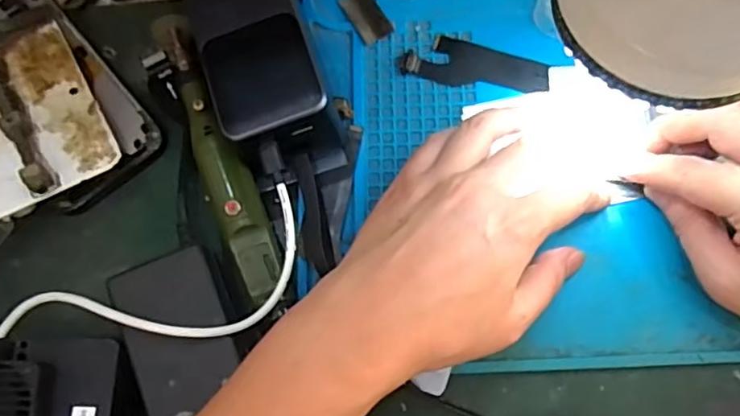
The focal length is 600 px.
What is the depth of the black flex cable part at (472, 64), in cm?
34.6
